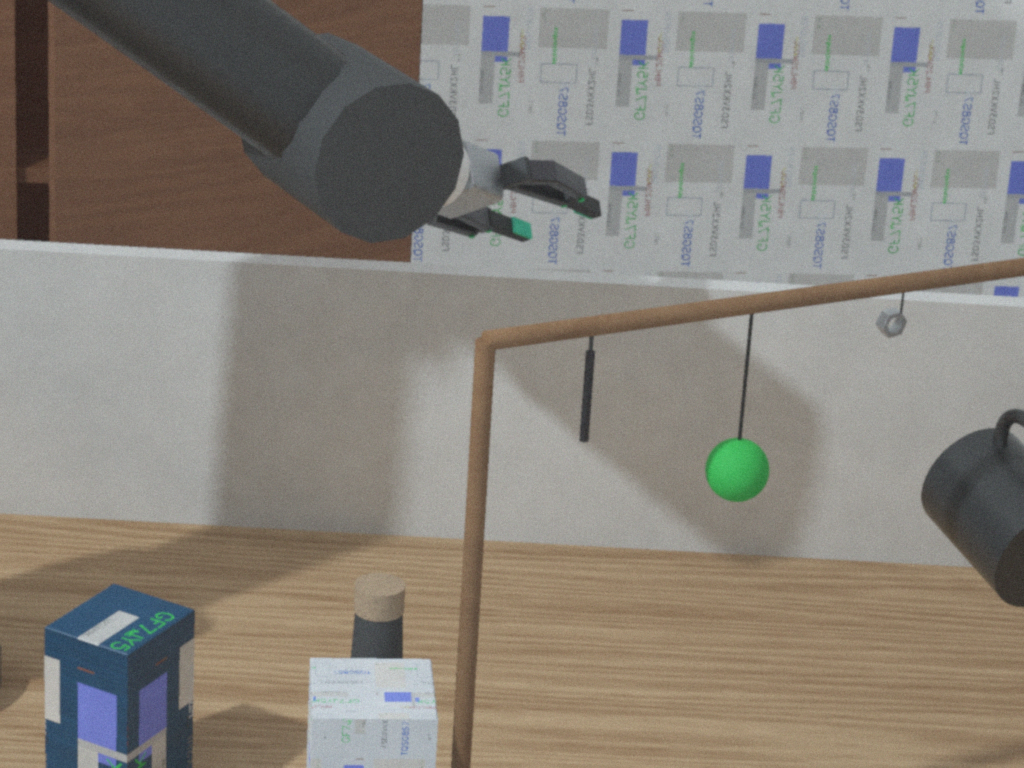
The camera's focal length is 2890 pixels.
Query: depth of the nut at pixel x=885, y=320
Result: Looks like 1.80 meters.
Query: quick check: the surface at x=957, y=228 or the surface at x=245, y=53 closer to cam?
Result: The nearer one is the surface at x=245, y=53.
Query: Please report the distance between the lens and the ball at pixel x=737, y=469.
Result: I'd estimate 1.77 meters.
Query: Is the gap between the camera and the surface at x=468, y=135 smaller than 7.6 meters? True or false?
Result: True
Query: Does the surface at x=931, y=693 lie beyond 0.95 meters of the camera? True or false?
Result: True
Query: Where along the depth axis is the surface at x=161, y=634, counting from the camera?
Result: It's 1.86 meters away.
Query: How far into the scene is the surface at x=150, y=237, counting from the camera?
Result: Estimated at 2.66 meters.
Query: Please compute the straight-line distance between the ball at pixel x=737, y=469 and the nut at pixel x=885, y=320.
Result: About 0.14 meters.
